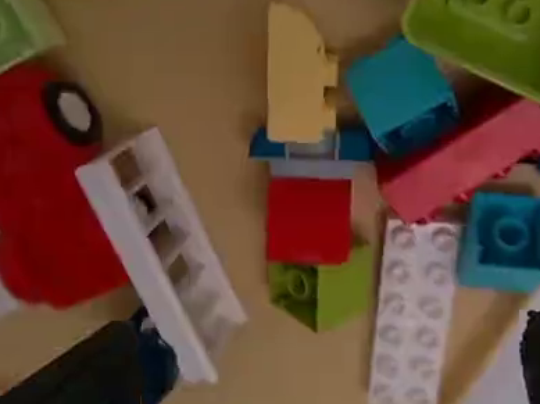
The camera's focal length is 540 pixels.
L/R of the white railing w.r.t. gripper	left
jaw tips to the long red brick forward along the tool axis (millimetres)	106
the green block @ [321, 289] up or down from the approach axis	down
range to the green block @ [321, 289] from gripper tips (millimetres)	127
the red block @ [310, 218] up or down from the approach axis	down
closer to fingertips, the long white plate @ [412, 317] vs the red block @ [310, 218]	red block
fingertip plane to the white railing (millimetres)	101
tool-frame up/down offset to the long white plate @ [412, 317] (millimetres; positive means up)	-101
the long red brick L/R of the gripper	right
